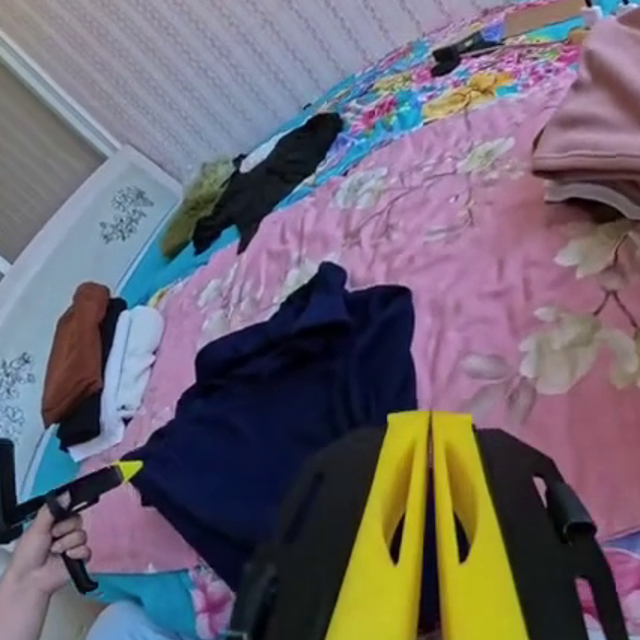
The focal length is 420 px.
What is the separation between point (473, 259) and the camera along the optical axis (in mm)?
455

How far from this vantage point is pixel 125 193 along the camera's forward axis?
1961 millimetres

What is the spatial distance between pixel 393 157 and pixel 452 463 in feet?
2.556

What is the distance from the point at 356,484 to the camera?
8.8 centimetres

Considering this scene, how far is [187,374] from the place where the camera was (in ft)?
2.626

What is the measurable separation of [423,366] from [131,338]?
0.773 m

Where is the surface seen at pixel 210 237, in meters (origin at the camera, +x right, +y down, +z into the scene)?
(-0.335, -0.254, 1.286)

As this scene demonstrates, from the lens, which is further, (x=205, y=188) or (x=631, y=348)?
(x=205, y=188)

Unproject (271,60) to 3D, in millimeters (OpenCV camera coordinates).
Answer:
(-263, -1147, 1752)

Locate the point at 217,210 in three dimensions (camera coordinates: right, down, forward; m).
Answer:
(-0.324, -0.345, 1.322)

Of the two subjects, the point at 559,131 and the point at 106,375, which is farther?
the point at 106,375

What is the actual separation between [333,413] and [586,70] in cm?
47.1

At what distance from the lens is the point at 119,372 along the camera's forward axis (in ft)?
2.937

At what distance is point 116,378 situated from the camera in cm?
88.2

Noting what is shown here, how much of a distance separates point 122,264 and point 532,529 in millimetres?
2000

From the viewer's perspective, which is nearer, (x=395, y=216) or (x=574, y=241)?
(x=574, y=241)

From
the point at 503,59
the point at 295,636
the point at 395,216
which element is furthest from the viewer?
the point at 503,59

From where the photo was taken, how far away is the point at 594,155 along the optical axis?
32.7 cm

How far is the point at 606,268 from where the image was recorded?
32.4 centimetres

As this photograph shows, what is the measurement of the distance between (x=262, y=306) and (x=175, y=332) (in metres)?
0.318

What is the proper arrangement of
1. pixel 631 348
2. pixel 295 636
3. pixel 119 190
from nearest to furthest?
pixel 295 636 < pixel 631 348 < pixel 119 190

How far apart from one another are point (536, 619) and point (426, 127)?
89.2 cm

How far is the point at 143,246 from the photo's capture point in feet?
6.304
